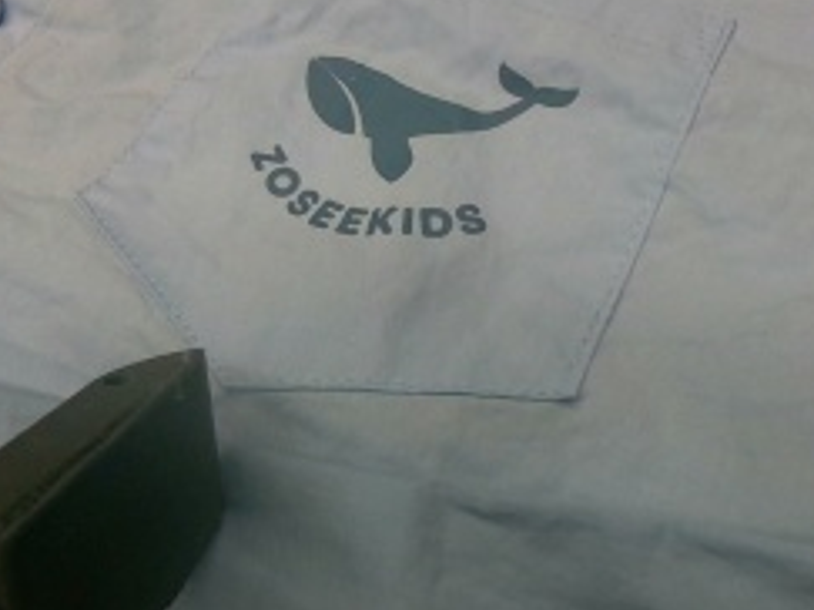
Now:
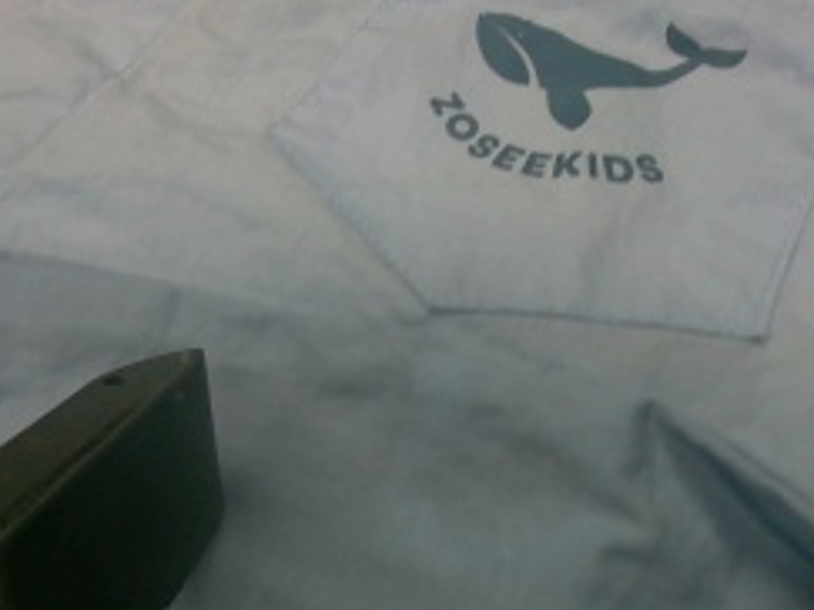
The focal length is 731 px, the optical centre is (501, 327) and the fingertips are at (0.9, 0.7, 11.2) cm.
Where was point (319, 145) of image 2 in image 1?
[132, 209]
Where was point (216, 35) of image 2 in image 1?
[32, 92]
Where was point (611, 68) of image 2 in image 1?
[441, 112]
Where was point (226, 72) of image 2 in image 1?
[40, 131]
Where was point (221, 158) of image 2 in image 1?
[26, 227]
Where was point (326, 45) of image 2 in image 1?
[148, 98]
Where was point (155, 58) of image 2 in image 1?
out of view
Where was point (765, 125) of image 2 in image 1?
[594, 167]
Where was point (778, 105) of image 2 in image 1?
[608, 145]
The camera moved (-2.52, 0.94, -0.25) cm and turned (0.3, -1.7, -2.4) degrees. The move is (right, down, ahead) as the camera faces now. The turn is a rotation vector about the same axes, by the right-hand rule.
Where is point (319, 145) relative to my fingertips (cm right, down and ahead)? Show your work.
Same point in image 1: (132, 209)
Lens distortion: small
Corrected for the turn = (132, 209) rotated by (-0.3, 1.7, 2.4) degrees = (164, 200)
Parallax in x = 164 − 319 = -155 px
Pixels from centre = 164 − 501 = -337 px
Depth = (focal length × move right − pixels from centre × move ahead) / parallax = (731 × (-2.52) − (-337) × (-0.25)) / (-155) = (-1842.12 − 84.25) / (-155) = -1926.37 / (-155) = 12.4 cm
Right of the camera = (x − centre x) × depth / focal length = (319 − 501) × 12.4 / 731 = -3.1 cm
Down from the camera = (y − centre y) × depth / focal length = (145 − 327) × 12.4 / 731 = -3.1 cm
Offset = (right, down, depth) − fingertips = (-3.1, -3.1, 12.4) − (0.9, 0.7, 11.2) = (-4.0, -3.8, 1.2) cm
Is that point where the fingertips would close? no
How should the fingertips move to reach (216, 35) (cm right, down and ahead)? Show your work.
Same point in image 1: (32, 92)
Lens distortion: small
Corrected for the turn = (32, 92) rotated by (-0.3, 1.7, 2.4) degrees = (73, 82)
Parallax in x = 73 − 216 = -143 px
Pixels from centre = 73 − 501 = -428 px
Depth = (focal length × move right − pixels from centre × move ahead) / parallax = (731 × (-2.52) − (-428) × (-0.25)) / (-143) = (-1842.12 − 107) / (-143) = -1949.12 / (-143) = 13.6 cm
Right of the camera = (x − centre x) × depth / focal length = (216 − 501) × 13.6 / 731 = -5.3 cm
Down from the camera = (y − centre y) × depth / focal length = (35 − 327) × 13.6 / 731 = -5.4 cm
Offset = (right, down, depth) − fingertips = (-5.3, -5.4, 13.6) − (0.9, 0.7, 11.2) = (-6.2, -6.1, 2.4) cm
Is that point where the fingertips would close? no
